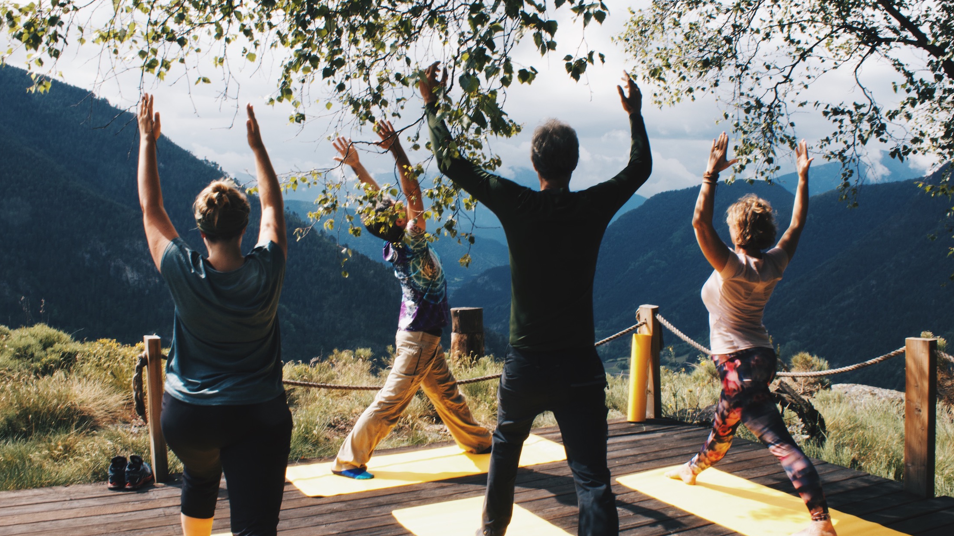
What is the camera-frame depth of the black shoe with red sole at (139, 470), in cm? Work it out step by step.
Opposite edges: (135, 454), (135, 489)
Real size across the line of sight ≈ 21.4 cm
Size in pixels = 489 - 454 = 35 px
Focal length ≈ 710 px
Distance = focal length * real size / size in pixels = 710 * 21.4 / 35 = 434.1 cm
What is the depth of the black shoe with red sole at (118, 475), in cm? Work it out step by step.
Opposite edges: (118, 455), (114, 490)
Real size across the line of sight ≈ 21.4 cm
Size in pixels = sqrt((118 - 114)^2 + (490 - 455)^2) = 35 px
Distance = focal length * real size / size in pixels = 710 * 21.4 / 35 = 434.1 cm
